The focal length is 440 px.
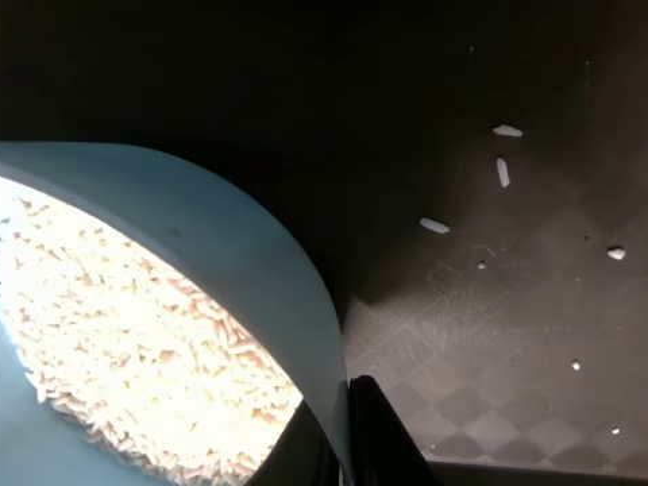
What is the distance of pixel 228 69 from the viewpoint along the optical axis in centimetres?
9.4

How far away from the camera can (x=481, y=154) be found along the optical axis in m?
0.093

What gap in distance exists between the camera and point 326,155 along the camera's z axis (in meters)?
0.099

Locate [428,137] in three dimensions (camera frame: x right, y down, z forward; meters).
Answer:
(0.023, -0.023, 0.093)

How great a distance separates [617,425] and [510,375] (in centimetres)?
3.4

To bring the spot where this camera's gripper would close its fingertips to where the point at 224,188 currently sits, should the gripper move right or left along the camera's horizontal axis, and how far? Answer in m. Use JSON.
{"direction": "left", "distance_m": 0.025}

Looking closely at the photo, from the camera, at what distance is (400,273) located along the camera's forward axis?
0.107 metres

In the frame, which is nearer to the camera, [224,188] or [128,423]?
[224,188]

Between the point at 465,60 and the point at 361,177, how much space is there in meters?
0.032

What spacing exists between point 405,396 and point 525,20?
96 millimetres

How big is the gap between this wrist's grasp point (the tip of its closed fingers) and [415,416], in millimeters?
42

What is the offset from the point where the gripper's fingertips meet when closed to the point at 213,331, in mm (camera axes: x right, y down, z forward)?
(-29, -12, 12)

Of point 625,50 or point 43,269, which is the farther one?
point 43,269

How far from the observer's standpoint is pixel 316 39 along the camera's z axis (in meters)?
0.089

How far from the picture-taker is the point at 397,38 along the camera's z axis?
3.41 inches

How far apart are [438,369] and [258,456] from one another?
52mm

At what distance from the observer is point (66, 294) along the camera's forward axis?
112mm

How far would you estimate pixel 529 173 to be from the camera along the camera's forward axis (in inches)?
3.66

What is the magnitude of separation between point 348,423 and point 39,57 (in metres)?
0.102

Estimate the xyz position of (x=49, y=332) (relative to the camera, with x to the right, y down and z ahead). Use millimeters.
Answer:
(-72, 23, 116)

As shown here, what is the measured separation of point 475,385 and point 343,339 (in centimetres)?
3.8

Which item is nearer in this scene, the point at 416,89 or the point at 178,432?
the point at 416,89

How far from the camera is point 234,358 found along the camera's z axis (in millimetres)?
108

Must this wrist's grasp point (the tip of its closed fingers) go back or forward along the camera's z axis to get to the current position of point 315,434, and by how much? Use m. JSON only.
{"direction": "back", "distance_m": 0.028}

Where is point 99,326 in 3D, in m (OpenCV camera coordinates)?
(-0.057, 0.021, 0.112)
